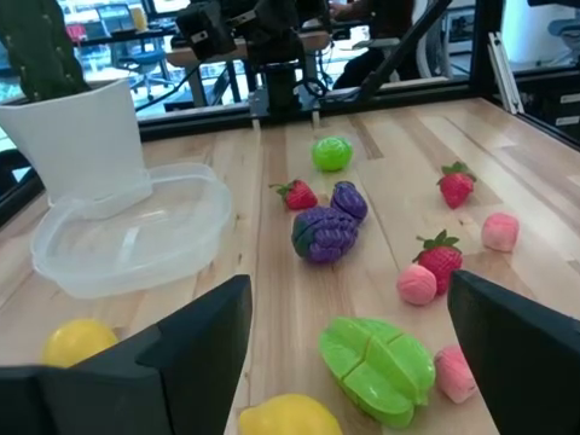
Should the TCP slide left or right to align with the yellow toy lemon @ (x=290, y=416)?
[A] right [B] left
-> B
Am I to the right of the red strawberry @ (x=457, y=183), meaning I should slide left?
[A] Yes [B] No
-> B
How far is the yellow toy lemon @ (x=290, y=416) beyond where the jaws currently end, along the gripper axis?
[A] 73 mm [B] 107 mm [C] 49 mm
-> C
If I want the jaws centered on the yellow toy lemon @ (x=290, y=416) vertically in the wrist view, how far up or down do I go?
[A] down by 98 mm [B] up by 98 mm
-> A
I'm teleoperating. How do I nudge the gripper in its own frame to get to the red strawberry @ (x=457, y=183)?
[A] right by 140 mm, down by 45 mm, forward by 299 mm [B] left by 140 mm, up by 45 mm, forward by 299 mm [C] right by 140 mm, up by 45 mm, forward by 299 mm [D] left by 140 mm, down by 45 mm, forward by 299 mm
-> A
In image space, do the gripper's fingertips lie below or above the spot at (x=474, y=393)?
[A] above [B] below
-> A
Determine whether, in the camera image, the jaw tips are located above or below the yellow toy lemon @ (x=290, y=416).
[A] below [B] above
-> B
